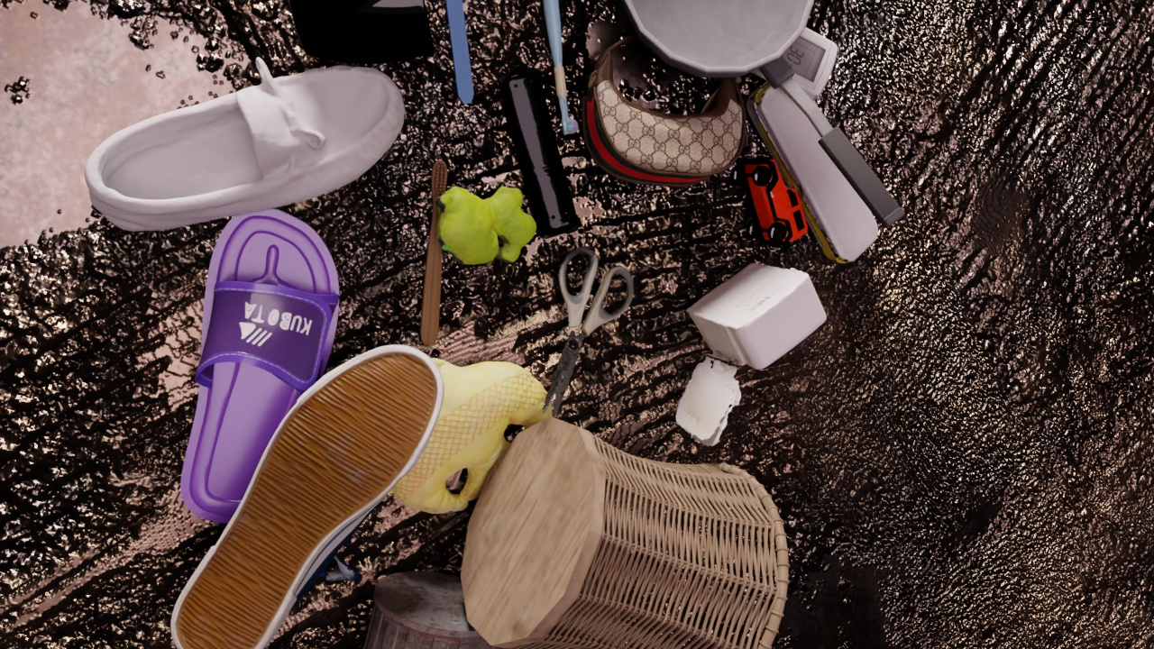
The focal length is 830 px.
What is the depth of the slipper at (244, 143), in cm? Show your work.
Edge pixels: (87, 185), (401, 95)
Real size across the view ≈ 25.4 cm
Size in pixels = √((401 - 87)² + (185 - 95)²) = 327 px
Distance = focal length · real size / size in pixels = 830 · 25.4 / 327 = 64.5 cm
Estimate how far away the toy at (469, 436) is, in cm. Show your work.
Edge pixels: (498, 361), (451, 512)
Real size across the view ≈ 14.4 cm
Size in pixels = √((498 - 451)² + (512 - 361)²) = 158 px
Distance = focal length · real size / size in pixels = 830 · 14.4 / 158 = 75.6 cm
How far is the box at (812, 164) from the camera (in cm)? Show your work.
Edge pixels: (763, 84), (859, 257)
Real size across the view ≈ 20.4 cm
Size in pixels = √((859 - 763)² + (257 - 84)²) = 198 px
Distance = focal length · real size / size in pixels = 830 · 20.4 / 198 = 85.5 cm
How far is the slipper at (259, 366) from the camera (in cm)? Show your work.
Edge pixels: (267, 209), (228, 520)
Real size across the view ≈ 25.5 cm
Size in pixels = √((267 - 228)² + (520 - 209)²) = 313 px
Distance = focal length · real size / size in pixels = 830 · 25.5 / 313 = 67.6 cm
